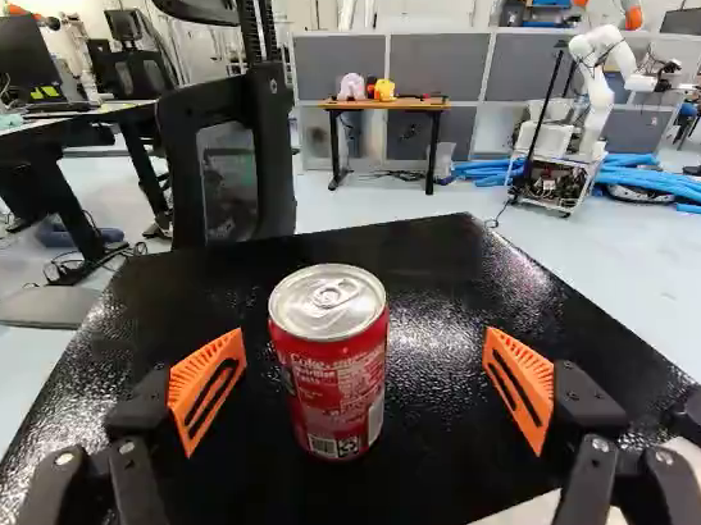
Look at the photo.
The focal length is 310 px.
* **distant one of the red drink can @ 333,379, the black office chair @ 235,142:** the black office chair
* **distant one of point 473,126, point 619,304:** point 473,126
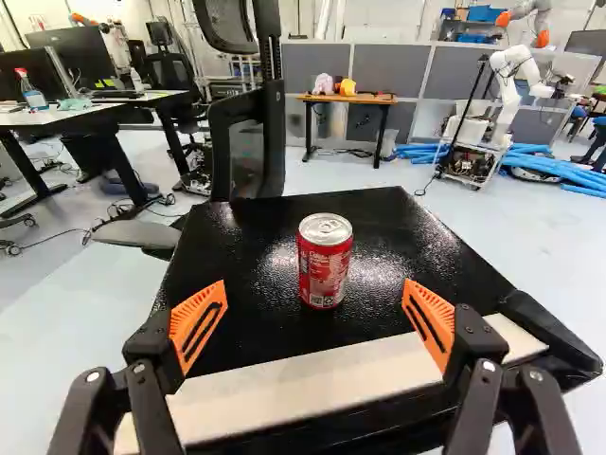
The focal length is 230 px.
* **distant one of point 114,315, the flat cream strip @ 313,385:** point 114,315
* **distant one of point 89,264, point 525,119:** point 525,119
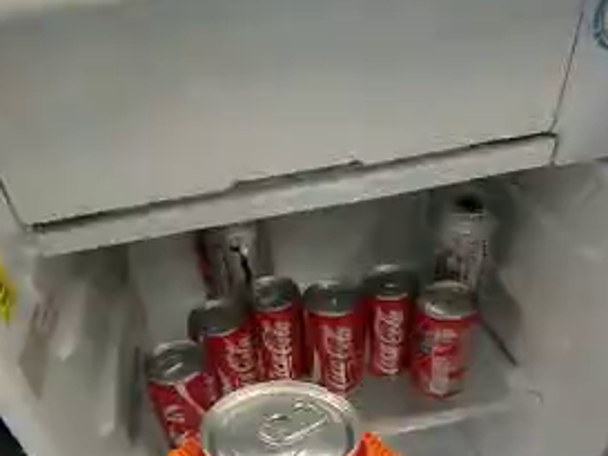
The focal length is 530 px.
* **distant one of the silver-topped can @ 462,239, point 482,103:** the silver-topped can @ 462,239
* **distant one of point 1,241, point 566,448:** point 566,448
